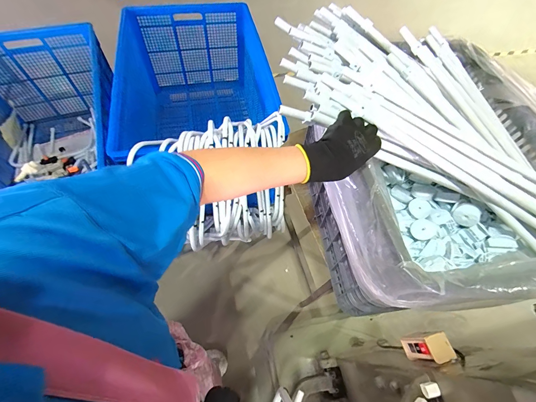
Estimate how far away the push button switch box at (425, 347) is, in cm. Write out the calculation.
Opposite edges: (404, 352), (454, 349)
True size ≈ 10.6 cm
Apparent size = √((454 - 404)² + (352 - 349)²) = 50 px
Focal length ≈ 270 px
Distance = focal length × true size / apparent size = 270 × 10.6 / 50 = 57.2 cm
